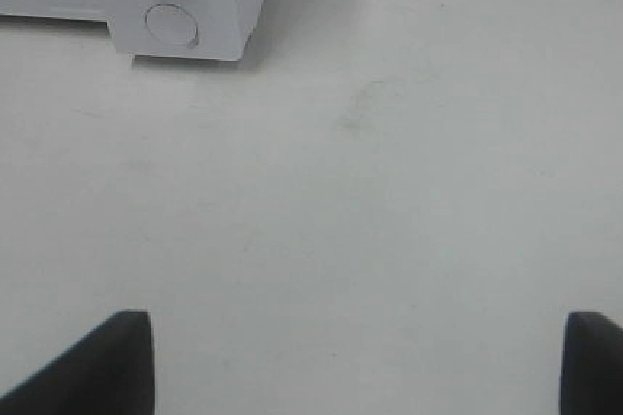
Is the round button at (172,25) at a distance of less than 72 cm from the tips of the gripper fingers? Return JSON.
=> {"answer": true}
